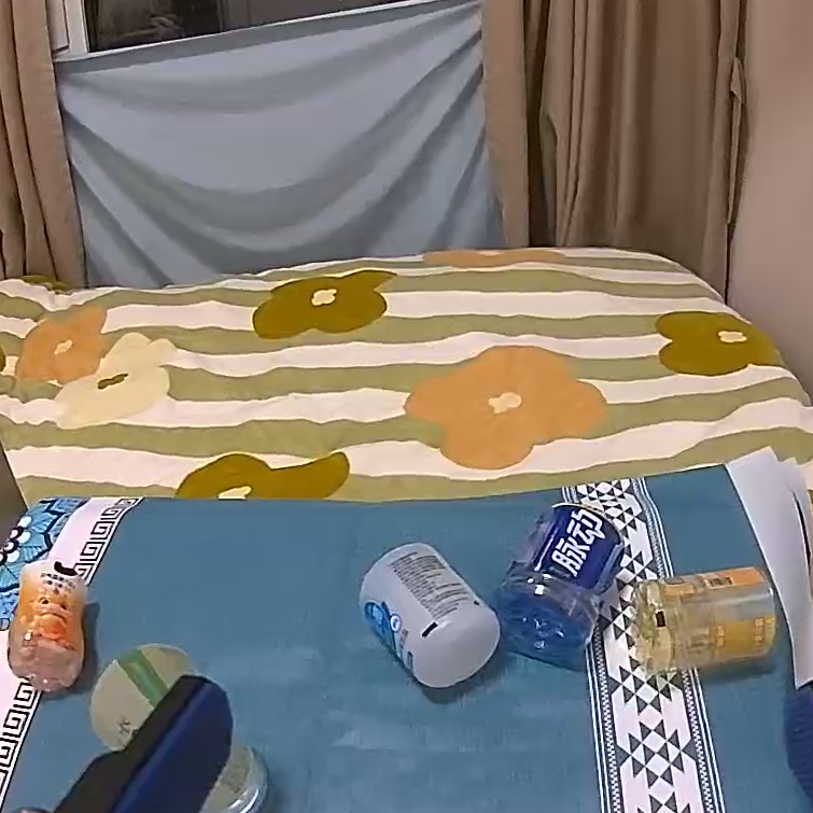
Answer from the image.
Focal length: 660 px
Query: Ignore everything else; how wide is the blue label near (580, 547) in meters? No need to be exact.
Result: 0.06 m
